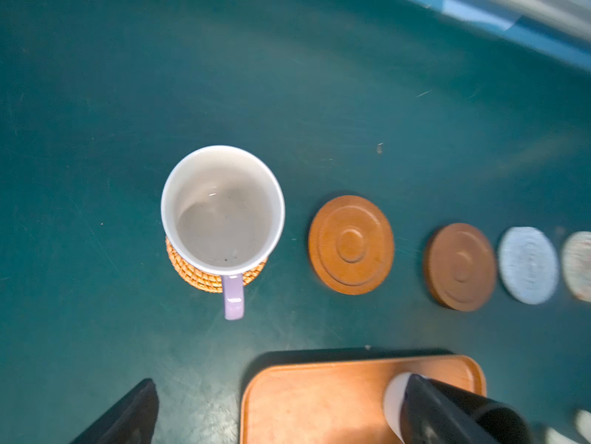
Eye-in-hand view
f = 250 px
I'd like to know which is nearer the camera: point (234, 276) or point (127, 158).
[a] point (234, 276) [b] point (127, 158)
a

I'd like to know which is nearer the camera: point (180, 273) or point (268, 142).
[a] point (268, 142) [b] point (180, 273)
b

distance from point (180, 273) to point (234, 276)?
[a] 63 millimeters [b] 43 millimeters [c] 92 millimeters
c

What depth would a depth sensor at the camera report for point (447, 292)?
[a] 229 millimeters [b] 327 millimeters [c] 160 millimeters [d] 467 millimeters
b

